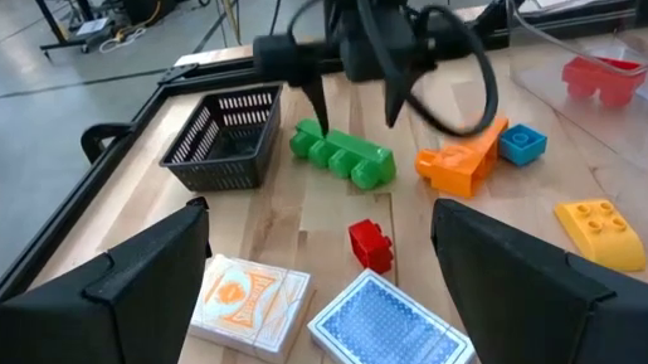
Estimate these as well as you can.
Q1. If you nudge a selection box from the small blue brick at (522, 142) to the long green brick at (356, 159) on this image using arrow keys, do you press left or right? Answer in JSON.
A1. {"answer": "left"}

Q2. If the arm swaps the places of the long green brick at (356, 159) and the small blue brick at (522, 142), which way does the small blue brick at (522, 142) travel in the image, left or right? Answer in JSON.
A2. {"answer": "left"}

